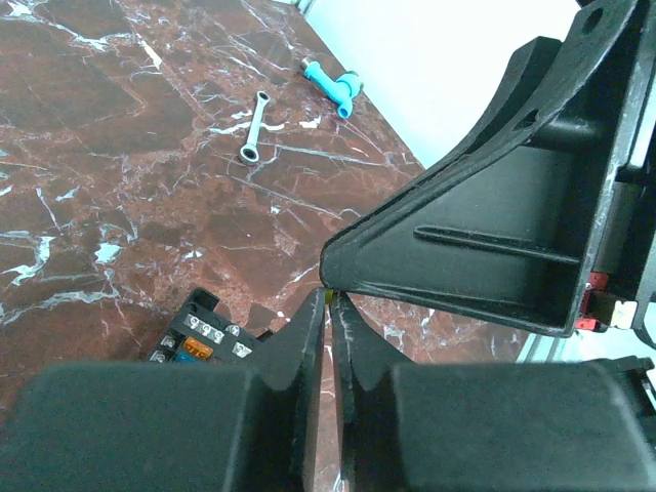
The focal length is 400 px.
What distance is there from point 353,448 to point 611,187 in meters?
0.104

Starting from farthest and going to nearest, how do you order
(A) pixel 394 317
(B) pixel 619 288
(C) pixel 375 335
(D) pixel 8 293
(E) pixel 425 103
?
(E) pixel 425 103
(A) pixel 394 317
(D) pixel 8 293
(B) pixel 619 288
(C) pixel 375 335

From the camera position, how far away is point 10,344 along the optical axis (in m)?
0.235

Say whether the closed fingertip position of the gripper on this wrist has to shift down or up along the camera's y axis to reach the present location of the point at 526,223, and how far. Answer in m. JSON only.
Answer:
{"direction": "up", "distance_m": 0.025}

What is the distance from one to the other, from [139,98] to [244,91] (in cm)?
14.0

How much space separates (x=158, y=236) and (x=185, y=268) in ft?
0.113

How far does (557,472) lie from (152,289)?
0.312m

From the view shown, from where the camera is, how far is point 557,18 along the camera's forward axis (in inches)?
21.32

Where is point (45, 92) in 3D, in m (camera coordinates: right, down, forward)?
(-0.244, -0.133, 0.341)

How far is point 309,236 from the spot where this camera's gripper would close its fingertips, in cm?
28.0

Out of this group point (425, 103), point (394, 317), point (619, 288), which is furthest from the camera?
point (425, 103)

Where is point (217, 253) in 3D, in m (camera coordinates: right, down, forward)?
(-0.098, 0.006, 0.352)

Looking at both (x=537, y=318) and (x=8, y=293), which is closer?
(x=537, y=318)

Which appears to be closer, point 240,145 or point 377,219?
point 377,219

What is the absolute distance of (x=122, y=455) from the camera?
3.0 cm

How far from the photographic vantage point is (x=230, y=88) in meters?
0.489

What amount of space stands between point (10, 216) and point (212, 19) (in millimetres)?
405

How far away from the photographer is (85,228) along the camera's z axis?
29.8 cm

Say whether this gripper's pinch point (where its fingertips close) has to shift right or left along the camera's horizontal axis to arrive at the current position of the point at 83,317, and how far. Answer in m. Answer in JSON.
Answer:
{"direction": "left", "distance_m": 0.158}

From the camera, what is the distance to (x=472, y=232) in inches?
5.11

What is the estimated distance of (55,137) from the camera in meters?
0.323

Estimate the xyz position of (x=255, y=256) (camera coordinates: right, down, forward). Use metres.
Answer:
(-0.068, 0.009, 0.373)

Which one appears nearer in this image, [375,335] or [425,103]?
[375,335]

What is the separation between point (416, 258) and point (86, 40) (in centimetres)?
43.6

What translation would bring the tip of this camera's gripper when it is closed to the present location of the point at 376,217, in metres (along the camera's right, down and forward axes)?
(0.022, -0.028, -0.017)

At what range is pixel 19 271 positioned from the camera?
0.258 meters

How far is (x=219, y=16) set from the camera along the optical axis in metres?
0.562
